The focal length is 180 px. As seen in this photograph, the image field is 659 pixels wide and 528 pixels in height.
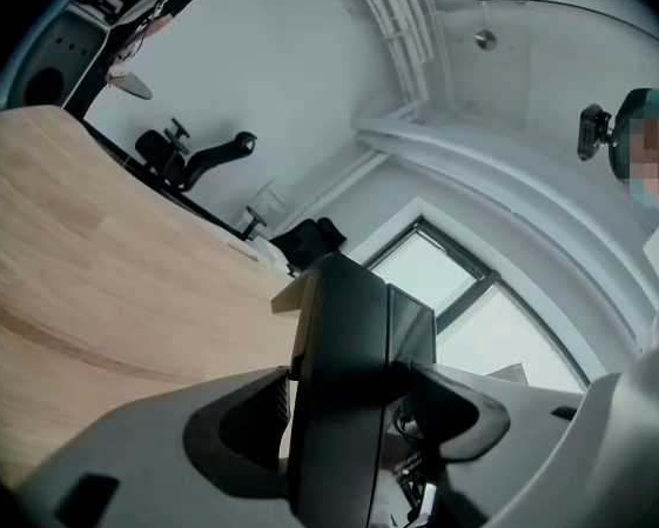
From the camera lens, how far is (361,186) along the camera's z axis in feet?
6.703

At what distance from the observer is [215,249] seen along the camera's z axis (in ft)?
1.313

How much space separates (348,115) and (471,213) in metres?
1.756

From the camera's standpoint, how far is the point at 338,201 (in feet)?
6.917

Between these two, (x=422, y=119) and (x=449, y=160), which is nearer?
(x=449, y=160)

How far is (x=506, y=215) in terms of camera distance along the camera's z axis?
3.134 feet

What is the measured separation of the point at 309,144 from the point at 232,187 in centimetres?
97.8

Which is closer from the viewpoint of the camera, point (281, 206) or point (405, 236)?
point (405, 236)

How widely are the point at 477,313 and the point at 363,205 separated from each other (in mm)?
1518

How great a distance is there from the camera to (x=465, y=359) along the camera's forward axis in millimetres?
1035

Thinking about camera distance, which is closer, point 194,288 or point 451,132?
point 194,288

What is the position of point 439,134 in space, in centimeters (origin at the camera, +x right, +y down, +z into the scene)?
(78.8, -98.6, 103.0)

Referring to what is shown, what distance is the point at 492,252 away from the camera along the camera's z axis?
1.014m

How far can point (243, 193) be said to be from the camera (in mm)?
1882

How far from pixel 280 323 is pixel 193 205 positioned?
78.45 inches

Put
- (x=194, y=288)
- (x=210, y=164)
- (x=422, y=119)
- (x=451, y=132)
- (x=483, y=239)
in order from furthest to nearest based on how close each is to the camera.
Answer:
(x=422, y=119) > (x=451, y=132) > (x=210, y=164) > (x=483, y=239) > (x=194, y=288)

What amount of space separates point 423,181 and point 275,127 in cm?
160.4

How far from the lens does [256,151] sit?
5.480ft

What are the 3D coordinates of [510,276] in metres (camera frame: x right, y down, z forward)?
(1.345, 0.070, 0.947)

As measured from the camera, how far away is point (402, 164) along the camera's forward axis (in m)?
1.801

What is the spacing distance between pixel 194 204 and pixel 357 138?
2.039 metres

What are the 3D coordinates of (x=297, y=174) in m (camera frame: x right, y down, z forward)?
(-0.388, -1.066, 2.029)

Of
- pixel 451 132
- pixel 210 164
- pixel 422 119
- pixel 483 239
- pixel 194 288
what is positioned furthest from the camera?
pixel 422 119
